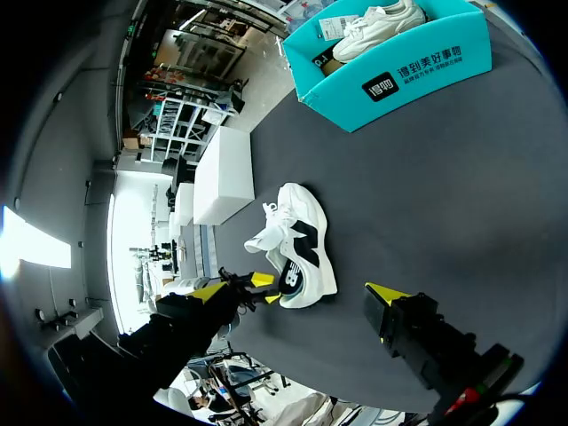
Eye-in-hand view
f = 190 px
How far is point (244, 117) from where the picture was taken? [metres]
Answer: 2.649 metres
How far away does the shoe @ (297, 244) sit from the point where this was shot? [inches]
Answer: 14.6 inches
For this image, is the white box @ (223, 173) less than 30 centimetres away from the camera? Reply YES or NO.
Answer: NO
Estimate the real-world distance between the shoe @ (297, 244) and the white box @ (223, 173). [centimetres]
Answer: 38.3 centimetres
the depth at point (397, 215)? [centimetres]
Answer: 30.0 centimetres
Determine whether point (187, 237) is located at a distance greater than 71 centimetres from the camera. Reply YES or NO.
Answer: YES
